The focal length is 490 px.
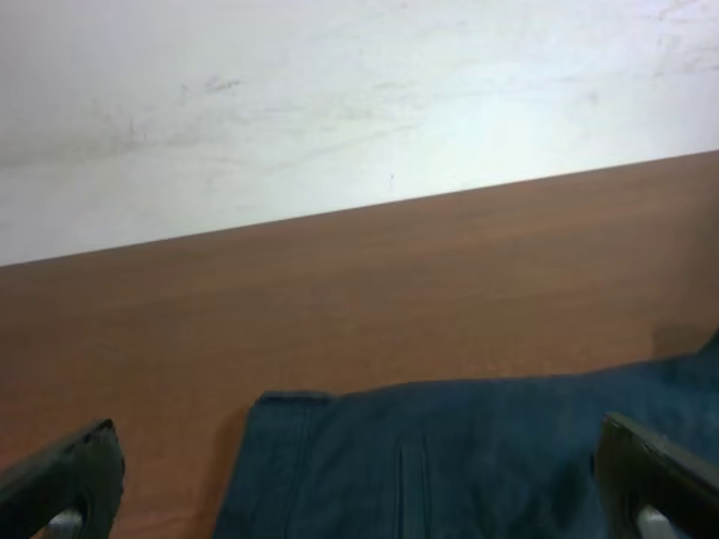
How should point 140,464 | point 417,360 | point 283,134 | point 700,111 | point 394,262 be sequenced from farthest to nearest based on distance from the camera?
point 700,111 > point 283,134 > point 394,262 > point 417,360 > point 140,464

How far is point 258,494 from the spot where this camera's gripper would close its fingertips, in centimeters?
18.0

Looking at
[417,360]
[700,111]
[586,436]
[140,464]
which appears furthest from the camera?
[700,111]

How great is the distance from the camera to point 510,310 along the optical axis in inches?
16.18

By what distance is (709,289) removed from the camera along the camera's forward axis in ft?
1.325

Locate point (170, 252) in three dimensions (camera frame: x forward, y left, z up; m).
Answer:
(0.580, 0.226, 0.020)

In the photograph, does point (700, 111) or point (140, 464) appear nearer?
point (140, 464)

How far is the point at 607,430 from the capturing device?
0.091 meters

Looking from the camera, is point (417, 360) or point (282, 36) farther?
point (282, 36)

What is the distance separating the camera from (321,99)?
0.572m

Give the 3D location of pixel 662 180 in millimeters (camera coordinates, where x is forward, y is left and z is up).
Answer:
(610, -384, 113)

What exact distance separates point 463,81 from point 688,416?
453 mm

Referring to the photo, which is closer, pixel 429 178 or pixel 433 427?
pixel 433 427

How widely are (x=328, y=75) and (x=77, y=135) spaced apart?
0.293m

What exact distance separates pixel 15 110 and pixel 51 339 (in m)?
0.266

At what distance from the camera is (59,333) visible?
0.454 m

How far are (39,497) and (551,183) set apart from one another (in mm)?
658

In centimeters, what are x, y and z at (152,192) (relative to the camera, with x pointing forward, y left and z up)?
(59.0, 25.2, 9.4)

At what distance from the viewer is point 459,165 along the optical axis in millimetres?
635

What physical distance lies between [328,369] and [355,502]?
0.140 metres

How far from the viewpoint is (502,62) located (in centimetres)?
58.4

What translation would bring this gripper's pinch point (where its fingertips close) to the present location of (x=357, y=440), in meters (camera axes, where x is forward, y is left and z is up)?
(0.170, 0.001, -0.060)

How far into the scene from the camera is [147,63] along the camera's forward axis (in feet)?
1.727

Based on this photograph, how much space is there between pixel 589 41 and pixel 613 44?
0.110 ft

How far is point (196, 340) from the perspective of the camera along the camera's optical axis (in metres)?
0.419

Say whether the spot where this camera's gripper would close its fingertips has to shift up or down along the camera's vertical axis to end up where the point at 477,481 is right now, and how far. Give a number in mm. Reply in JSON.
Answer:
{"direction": "down", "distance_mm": 69}

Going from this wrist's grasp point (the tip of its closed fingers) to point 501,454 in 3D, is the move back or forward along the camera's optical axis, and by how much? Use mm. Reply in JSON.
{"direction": "forward", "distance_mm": 149}
